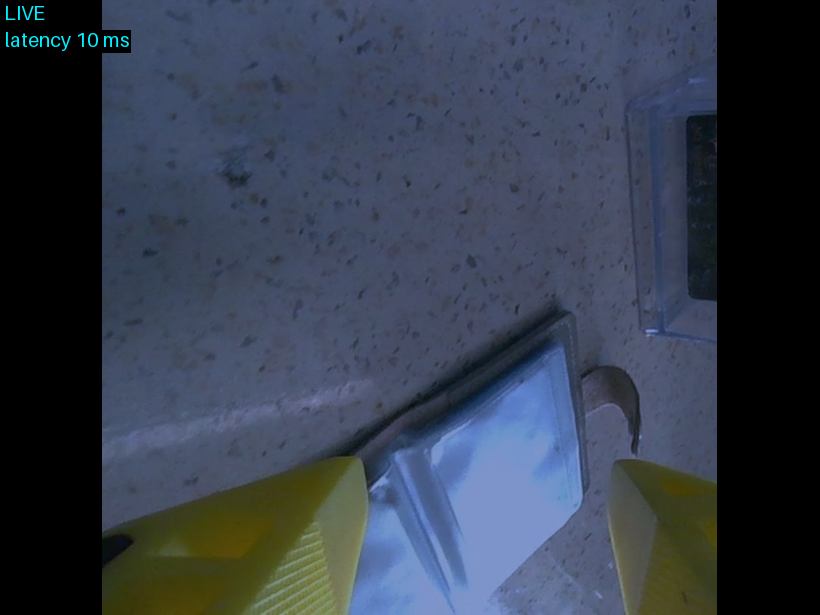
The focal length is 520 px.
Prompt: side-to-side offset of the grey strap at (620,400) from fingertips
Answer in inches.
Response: right by 2.5 inches

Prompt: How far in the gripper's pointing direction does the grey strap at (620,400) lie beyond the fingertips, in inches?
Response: 5.1 inches

